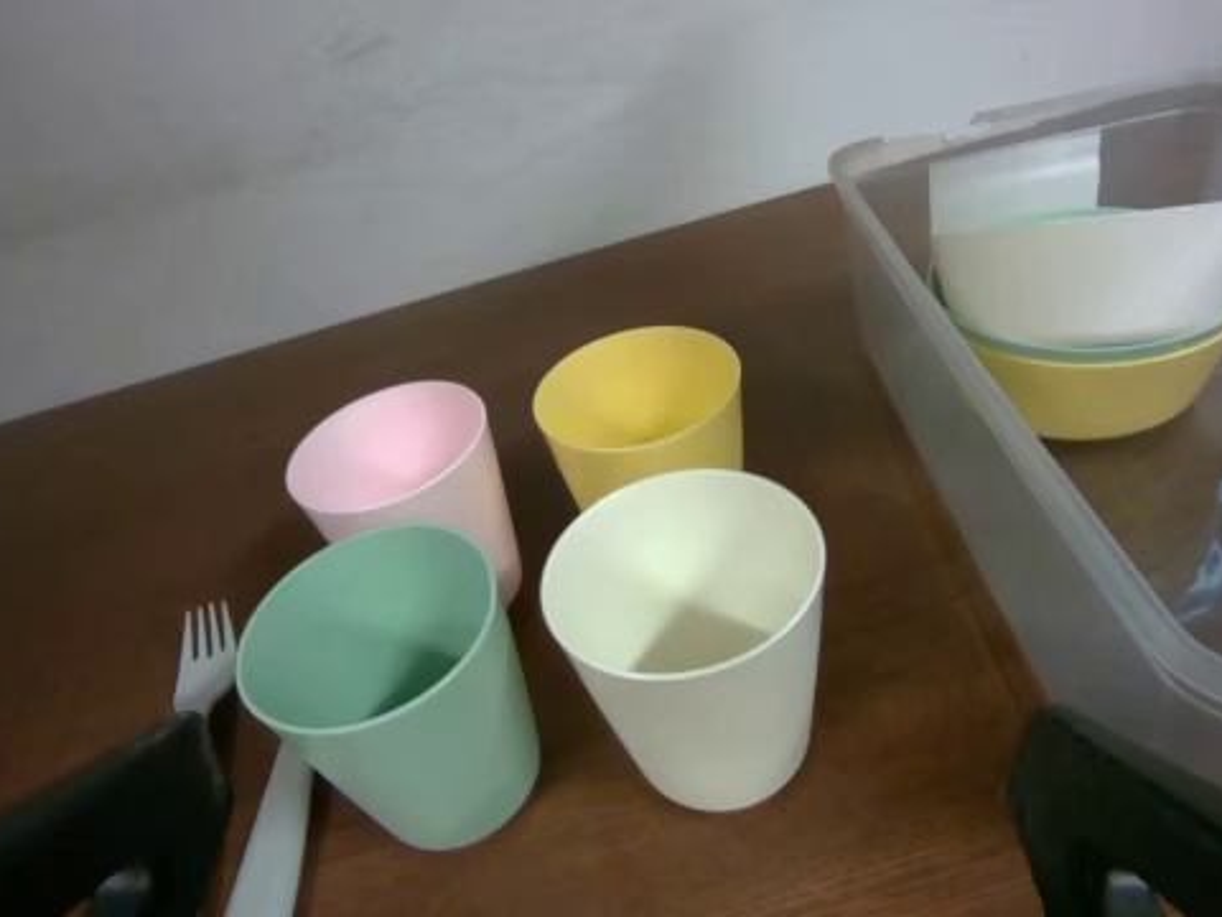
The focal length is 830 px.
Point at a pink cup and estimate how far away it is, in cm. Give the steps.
Location: (395, 462)
Opposite edges: (309, 433), (504, 501)
Size in the image = √((504 − 309)² + (501 − 433)²) = 207 px
Real size ≈ 8.0 cm
Distance = focal length × real size ÷ size in the image = 830 × 8.0 ÷ 207 = 32.1 cm
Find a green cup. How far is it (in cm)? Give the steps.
Location: (383, 686)
Opposite edges: (298, 569), (533, 783)
Size in the image = √((533 − 298)² + (783 − 569)²) = 318 px
Real size ≈ 10.1 cm
Distance = focal length × real size ÷ size in the image = 830 × 10.1 ÷ 318 = 26.4 cm
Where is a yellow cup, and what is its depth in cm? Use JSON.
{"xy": [637, 398], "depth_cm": 33.6}
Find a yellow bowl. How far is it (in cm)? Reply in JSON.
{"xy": [1078, 398], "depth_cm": 32.8}
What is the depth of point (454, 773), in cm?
23.6
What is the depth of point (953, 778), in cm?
24.7
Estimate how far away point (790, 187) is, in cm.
61.2
